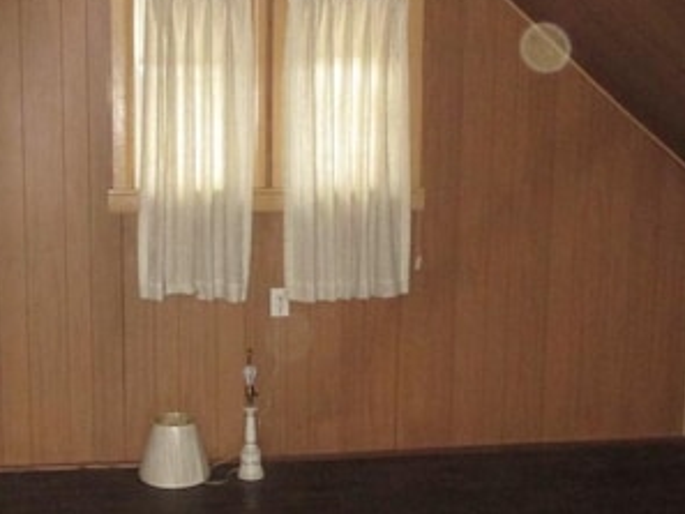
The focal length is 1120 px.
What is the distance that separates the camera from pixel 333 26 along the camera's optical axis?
15.7 feet

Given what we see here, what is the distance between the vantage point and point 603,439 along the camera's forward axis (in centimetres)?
541

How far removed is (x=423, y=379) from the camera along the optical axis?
5168 millimetres

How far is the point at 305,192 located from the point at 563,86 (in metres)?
1.30

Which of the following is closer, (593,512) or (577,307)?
(593,512)

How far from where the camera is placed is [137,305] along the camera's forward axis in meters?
4.80

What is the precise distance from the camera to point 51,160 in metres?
4.66

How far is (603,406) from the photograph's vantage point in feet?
17.7

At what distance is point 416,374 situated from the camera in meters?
5.16

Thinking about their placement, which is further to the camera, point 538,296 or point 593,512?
point 538,296

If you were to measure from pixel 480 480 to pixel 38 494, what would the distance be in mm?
1867

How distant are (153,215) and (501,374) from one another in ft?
5.89

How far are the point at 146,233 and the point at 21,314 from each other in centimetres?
65

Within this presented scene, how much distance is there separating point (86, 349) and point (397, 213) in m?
1.47

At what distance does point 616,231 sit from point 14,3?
2.86 metres

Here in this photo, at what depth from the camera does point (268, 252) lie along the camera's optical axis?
4940 millimetres

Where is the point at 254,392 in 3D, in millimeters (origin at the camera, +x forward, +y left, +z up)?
(4941, 390, -605)

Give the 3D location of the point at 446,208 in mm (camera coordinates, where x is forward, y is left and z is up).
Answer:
(5123, -461, 214)

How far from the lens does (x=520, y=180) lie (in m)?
5.20

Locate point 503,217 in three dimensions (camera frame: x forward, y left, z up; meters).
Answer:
(5.19, -0.73, 0.17)
